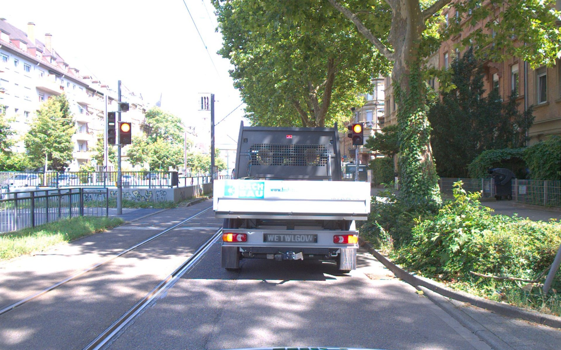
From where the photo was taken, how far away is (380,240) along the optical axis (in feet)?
30.5

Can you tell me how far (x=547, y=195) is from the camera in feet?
53.3

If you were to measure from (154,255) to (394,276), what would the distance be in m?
4.33

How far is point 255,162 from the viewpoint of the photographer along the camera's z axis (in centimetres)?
858

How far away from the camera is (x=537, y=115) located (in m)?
27.6

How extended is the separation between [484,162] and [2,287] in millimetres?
20669

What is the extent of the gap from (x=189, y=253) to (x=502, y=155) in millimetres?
17835

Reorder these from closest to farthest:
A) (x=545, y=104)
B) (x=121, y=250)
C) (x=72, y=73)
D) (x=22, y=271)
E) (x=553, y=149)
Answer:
1. (x=22, y=271)
2. (x=121, y=250)
3. (x=553, y=149)
4. (x=545, y=104)
5. (x=72, y=73)

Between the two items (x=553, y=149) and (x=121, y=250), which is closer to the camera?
(x=121, y=250)

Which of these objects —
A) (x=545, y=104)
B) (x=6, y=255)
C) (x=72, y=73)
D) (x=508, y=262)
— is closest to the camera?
(x=508, y=262)

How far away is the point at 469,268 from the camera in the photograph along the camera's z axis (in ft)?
20.4

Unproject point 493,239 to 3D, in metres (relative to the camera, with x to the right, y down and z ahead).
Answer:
(2.69, 0.83, 6.07)

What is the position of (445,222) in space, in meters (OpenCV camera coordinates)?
(2.30, 0.69, 6.75)

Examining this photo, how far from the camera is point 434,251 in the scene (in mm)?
7049

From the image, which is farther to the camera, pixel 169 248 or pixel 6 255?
pixel 169 248

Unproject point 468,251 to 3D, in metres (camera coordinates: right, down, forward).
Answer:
(2.47, 1.03, 6.37)

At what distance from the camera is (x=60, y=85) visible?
6922 centimetres

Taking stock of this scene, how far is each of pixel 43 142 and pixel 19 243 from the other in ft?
134

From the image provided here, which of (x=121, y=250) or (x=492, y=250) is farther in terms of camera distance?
(x=121, y=250)

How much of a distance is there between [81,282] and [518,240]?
5.84 meters

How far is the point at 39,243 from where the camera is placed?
9191 mm

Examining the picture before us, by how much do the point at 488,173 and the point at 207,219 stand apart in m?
13.8

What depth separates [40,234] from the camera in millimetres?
10361
